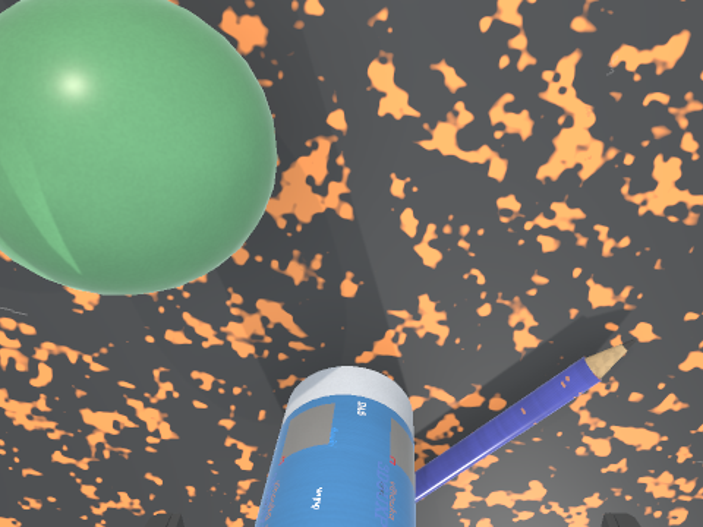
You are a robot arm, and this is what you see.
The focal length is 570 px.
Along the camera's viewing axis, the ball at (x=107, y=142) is 10 cm out.
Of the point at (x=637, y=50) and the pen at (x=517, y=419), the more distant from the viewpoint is the pen at (x=517, y=419).
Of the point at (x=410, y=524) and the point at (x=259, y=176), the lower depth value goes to the point at (x=259, y=176).
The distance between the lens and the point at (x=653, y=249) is 17 cm.
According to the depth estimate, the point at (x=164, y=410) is 21 cm from the camera.
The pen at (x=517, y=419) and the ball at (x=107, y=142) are 15 cm apart.
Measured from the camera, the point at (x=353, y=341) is 19 cm away.
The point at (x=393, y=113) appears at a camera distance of 16 cm.
